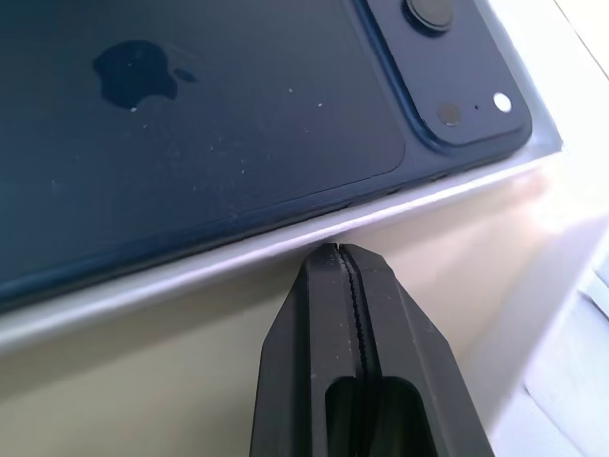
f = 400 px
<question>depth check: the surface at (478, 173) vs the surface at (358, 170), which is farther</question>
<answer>surface at (478, 173)</answer>
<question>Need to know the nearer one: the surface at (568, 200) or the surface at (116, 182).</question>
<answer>surface at (116, 182)</answer>
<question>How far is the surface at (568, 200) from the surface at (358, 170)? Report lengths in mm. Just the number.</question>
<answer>103</answer>
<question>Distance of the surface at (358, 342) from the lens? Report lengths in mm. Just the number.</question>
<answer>65</answer>
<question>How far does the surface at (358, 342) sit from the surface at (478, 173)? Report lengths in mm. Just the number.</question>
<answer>72</answer>
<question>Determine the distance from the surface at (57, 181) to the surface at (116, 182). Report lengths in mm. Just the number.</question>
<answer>10</answer>
